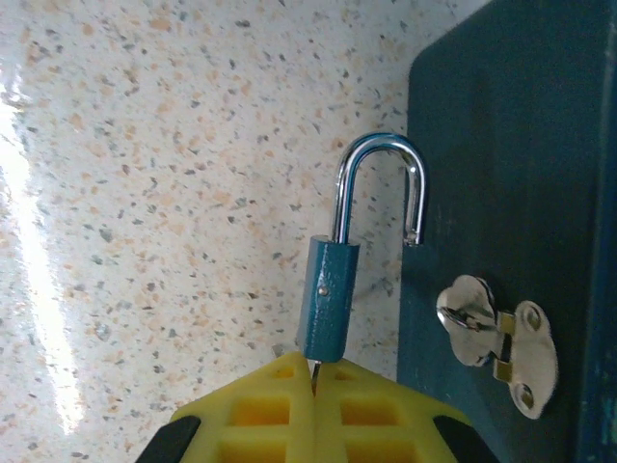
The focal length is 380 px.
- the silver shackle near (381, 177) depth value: 0.131 metres
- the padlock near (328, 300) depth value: 0.075 metres
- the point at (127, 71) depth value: 0.111 metres
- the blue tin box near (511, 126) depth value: 0.082 metres
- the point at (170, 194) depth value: 0.117 metres
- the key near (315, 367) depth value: 0.083 metres
